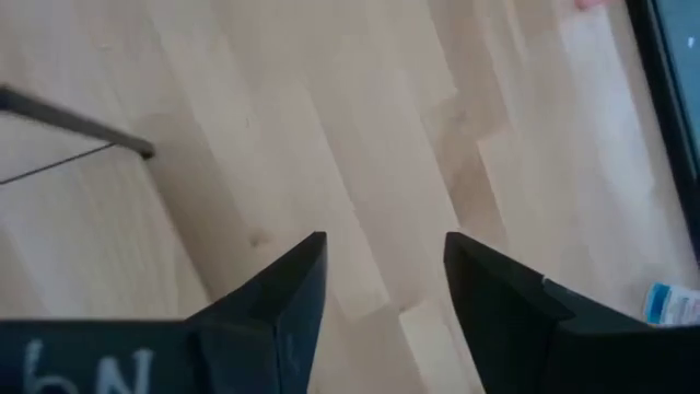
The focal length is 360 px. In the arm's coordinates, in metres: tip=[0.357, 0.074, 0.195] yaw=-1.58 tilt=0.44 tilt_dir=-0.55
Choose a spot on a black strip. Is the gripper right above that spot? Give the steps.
Black strip: at (25, 105)
Where the gripper would land: (306, 220)
Offset right in the image ≈ -0.116 m
Offset up in the image ≈ 0.049 m
Image right, in the arm's axes = (cos(yaw), sin(yaw)) = (cos(-1.58), sin(-1.58)) = (-0.009, -1.000)
Image up, in the arm's axes = (-sin(yaw), cos(yaw)) = (1.000, -0.009)
Move = offset right × image right + offset up × image up = -0.116 × (-0.009, -1.000) + 0.049 × (1.000, -0.009) = (0.050, 0.116) m
New position = tip + move = (0.357, 0.074) + (0.050, 0.116) = (0.407, 0.190) m
Length of the move = √(0.050² + 0.116²) = 0.126 m
Lined up (within 0.02 m)? 0.126 ≥ 0.02, so no
